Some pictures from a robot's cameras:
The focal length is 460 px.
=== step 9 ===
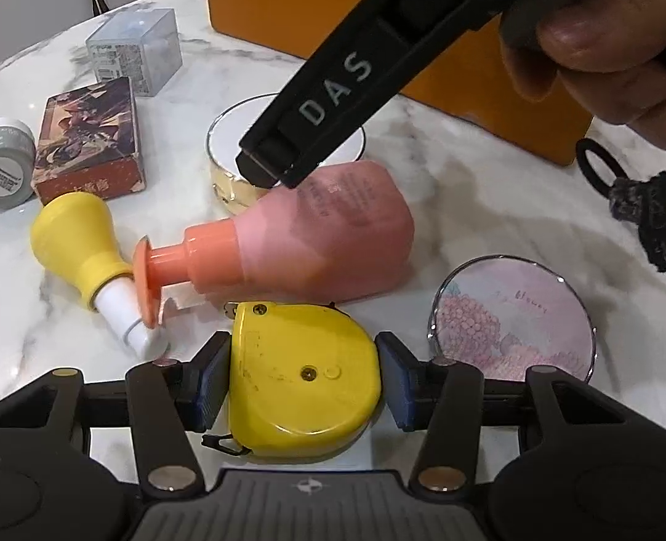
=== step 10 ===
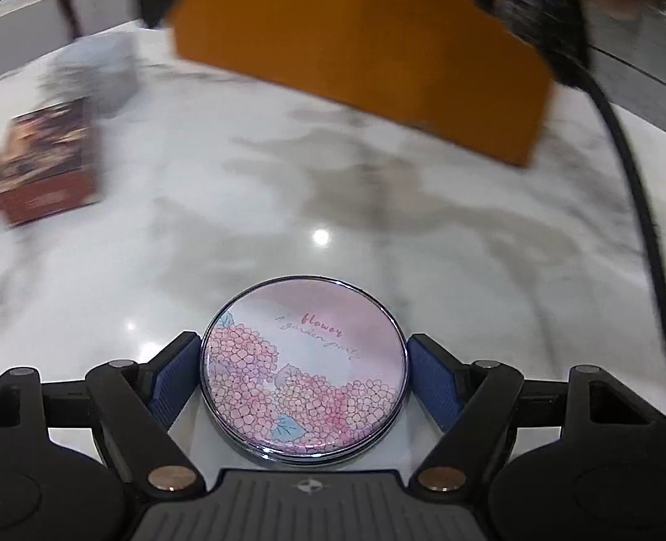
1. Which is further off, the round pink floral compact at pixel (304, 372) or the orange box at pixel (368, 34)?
The orange box is further away.
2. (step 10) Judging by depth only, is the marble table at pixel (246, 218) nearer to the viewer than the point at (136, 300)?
Nope.
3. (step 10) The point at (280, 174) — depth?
About 23.5 centimeters.
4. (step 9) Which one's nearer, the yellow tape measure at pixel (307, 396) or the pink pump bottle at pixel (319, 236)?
The closer one is the yellow tape measure.
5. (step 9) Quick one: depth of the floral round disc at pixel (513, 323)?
Its depth is about 16.7 centimeters.
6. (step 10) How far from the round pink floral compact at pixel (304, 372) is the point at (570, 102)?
They're about 33.0 centimeters apart.
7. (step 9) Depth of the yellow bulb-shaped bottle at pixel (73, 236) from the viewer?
Looks like 15.7 centimeters.
